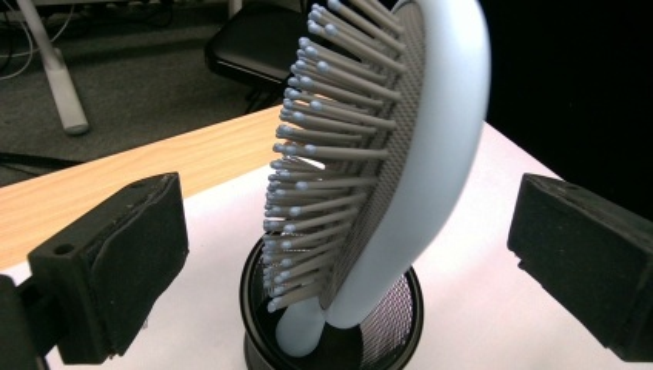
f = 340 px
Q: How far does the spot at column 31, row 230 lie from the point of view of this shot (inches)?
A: about 10.5 inches
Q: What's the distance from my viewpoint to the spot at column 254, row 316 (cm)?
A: about 14.8 centimeters
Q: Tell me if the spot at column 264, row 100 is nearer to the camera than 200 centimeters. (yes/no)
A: yes
